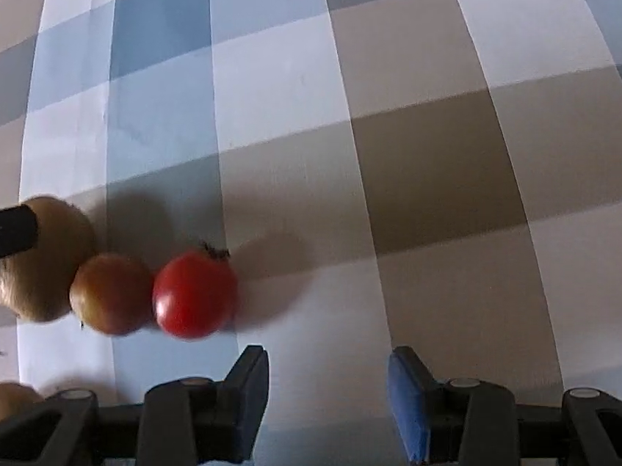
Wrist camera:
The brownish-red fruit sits 21.6 centimeters from the camera.
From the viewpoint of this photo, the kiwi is 22.1 centimeters away.
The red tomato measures 3.5 centimeters across.
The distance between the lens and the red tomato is 20.8 centimeters.
